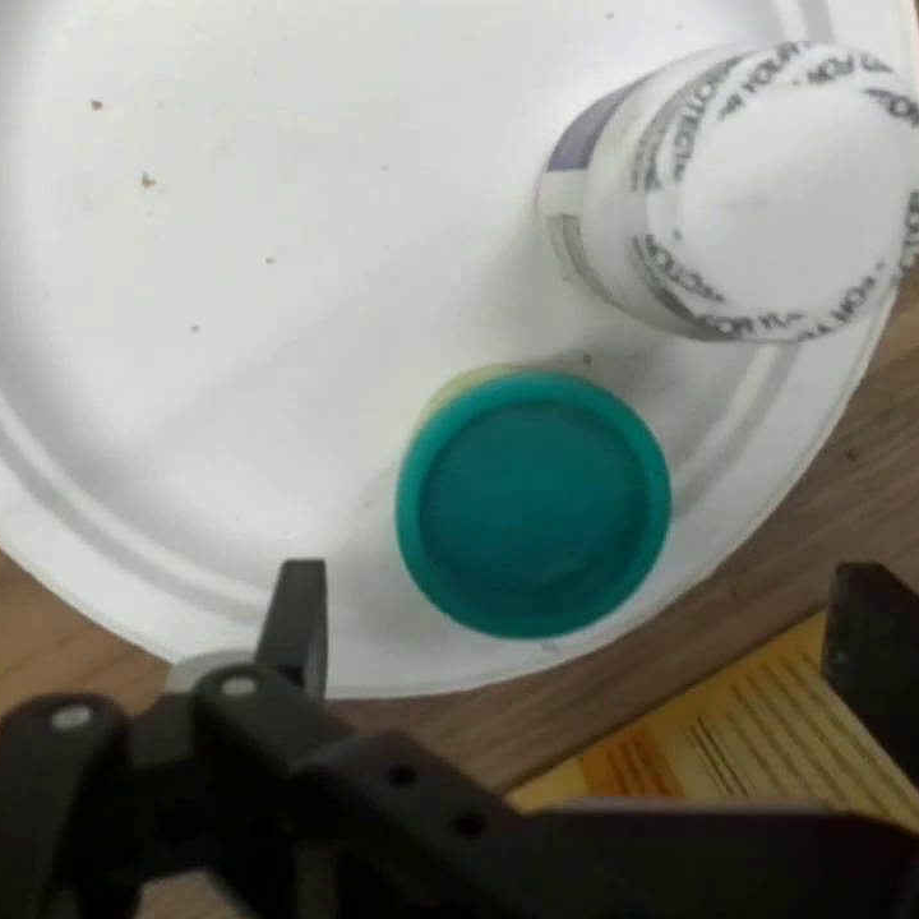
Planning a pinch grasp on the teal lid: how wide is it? The span of the teal lid from edge to edge is 5.0 cm.
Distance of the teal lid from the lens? The teal lid has a depth from the camera of 17.2 cm.
